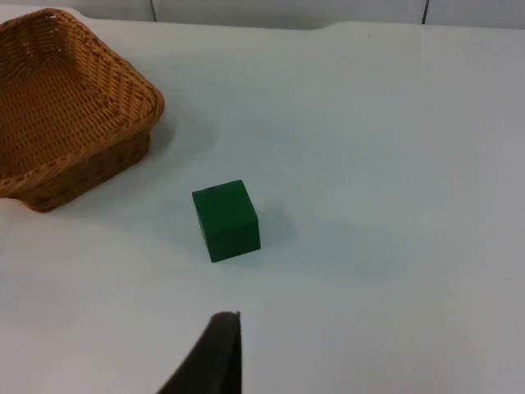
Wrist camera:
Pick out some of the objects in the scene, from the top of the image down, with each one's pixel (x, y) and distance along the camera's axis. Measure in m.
brown wicker basket: [75, 114]; 0.596 m
green cube: [228, 218]; 0.434 m

